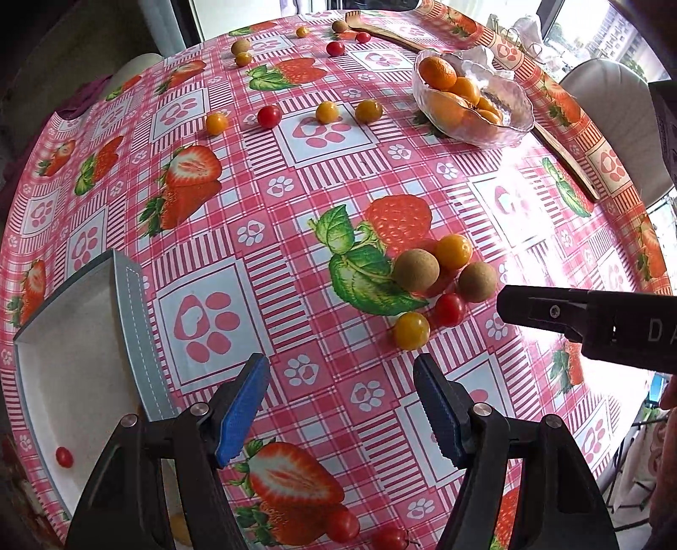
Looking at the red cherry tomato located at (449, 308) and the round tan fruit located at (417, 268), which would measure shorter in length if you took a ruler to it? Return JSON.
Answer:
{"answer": "red cherry tomato"}
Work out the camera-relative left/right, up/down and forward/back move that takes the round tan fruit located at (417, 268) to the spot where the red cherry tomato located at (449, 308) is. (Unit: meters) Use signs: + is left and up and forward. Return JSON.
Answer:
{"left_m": -0.020, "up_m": -0.022, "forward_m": 0.002}
